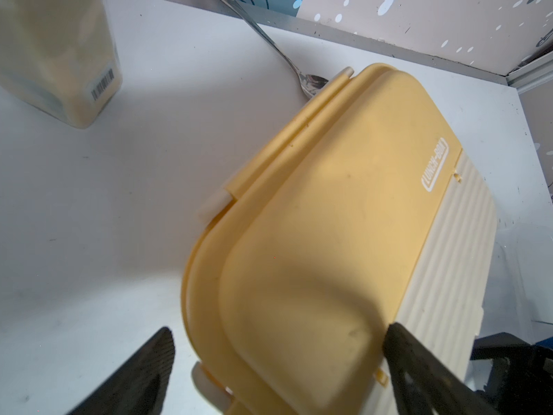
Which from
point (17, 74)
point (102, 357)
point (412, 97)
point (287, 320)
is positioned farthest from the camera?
point (412, 97)

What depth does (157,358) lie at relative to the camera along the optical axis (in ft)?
0.27

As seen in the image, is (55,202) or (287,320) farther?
(55,202)

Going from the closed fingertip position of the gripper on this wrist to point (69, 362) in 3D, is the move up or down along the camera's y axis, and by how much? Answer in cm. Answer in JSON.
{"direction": "down", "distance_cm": 2.5}

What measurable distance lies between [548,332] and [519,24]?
471 mm

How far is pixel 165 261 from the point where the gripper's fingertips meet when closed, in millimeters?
86

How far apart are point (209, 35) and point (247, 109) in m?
0.06

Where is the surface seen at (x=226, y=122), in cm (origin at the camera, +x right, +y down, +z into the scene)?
(-3.8, -6.1, 17.8)

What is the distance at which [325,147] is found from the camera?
10.3 centimetres

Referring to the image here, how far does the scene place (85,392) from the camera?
12.0cm

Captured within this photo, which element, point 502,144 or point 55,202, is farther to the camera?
point 502,144

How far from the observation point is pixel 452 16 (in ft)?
1.09

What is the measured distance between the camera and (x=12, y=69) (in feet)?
0.32

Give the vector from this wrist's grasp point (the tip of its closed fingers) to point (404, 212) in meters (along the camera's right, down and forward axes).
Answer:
(0.066, -0.046, 0.024)

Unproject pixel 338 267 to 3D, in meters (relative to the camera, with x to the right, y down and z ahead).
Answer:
(0.024, 0.022, 0.091)

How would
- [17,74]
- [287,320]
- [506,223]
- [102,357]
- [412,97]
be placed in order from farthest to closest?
[506,223] > [412,97] > [102,357] > [17,74] > [287,320]

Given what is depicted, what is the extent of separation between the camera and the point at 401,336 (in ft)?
0.28

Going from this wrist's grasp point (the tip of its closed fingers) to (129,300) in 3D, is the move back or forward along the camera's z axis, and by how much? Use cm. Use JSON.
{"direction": "forward", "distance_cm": 3.7}

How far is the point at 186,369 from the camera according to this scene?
140 millimetres

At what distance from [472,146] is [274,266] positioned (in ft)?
1.36

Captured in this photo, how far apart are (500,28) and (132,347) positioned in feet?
2.07

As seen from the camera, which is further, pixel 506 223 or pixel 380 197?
pixel 506 223

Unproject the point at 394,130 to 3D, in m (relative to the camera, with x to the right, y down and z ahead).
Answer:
(0.066, -0.041, 0.129)

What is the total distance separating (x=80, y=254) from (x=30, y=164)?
5.2cm

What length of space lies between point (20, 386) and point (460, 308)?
22.4 cm

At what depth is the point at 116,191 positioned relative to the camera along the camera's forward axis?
14.0cm

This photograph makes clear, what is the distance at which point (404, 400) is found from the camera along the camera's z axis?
83 millimetres
